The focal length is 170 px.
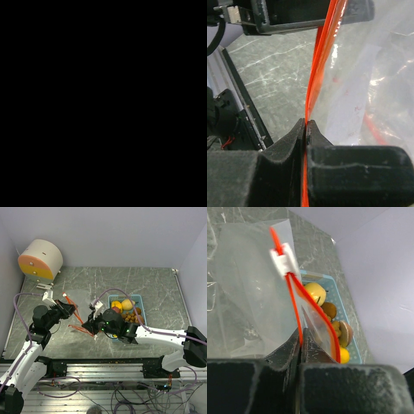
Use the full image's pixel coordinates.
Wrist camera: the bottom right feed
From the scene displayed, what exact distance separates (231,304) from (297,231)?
444mm

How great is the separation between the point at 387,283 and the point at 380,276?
0.049 m

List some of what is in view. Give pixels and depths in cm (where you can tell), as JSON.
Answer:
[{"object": "yellow fruit", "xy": [315, 292], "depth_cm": 46.8}, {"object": "red zipper", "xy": [295, 300]}]

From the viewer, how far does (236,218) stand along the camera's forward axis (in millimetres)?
431

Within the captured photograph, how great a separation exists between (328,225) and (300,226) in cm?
19.6

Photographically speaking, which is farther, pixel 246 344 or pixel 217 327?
pixel 246 344

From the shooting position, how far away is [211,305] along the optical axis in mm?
310

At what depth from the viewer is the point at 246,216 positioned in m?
0.461

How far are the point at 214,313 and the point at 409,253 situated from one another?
2.566ft

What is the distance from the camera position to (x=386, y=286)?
31.09 inches

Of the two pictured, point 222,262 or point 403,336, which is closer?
point 222,262

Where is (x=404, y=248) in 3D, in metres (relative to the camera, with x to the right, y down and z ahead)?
(0.416, -0.276, 0.743)

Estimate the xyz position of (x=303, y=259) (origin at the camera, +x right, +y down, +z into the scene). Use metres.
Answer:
(-0.024, -0.184, 0.614)

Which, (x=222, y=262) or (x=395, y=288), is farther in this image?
(x=395, y=288)

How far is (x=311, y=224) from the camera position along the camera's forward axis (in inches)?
30.51

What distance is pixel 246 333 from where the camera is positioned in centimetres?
34.5

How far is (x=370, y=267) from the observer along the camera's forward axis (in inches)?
32.89

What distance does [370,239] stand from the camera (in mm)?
832
